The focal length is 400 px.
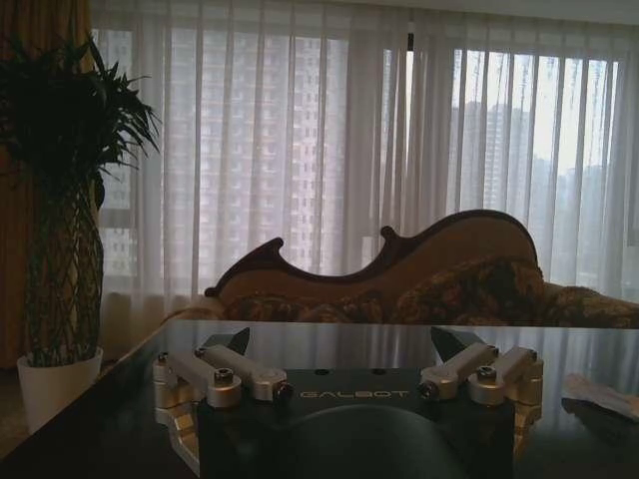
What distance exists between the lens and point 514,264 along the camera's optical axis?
1761 millimetres

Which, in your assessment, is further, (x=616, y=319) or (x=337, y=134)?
(x=337, y=134)

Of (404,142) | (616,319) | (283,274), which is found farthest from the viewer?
(404,142)

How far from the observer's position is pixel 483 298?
68.03 inches

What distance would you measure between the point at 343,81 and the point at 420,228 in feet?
3.464

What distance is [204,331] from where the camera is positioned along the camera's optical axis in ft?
1.988

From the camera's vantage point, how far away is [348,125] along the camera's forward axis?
2.511 metres

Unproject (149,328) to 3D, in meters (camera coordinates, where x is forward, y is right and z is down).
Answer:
(2.459, -1.071, 0.535)

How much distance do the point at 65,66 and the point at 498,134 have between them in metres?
2.454

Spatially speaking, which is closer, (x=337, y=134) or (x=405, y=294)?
(x=405, y=294)

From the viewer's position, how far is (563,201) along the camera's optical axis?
8.739 feet

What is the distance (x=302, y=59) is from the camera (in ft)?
8.073

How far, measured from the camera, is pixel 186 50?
2402 millimetres

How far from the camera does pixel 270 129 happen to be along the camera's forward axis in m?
2.467

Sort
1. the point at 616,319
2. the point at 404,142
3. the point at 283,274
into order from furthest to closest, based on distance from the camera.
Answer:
the point at 404,142
the point at 283,274
the point at 616,319

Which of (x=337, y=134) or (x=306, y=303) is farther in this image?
(x=337, y=134)

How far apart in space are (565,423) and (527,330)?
0.335 meters

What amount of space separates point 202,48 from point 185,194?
897mm

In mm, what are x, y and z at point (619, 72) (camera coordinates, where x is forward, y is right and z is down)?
(2654, 2026, -1159)

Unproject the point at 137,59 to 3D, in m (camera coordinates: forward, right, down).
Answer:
(2.387, -1.115, -1.120)

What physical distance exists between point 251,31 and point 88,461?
8.553ft

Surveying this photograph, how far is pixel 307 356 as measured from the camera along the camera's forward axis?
1.694 ft

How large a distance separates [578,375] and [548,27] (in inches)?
114.88
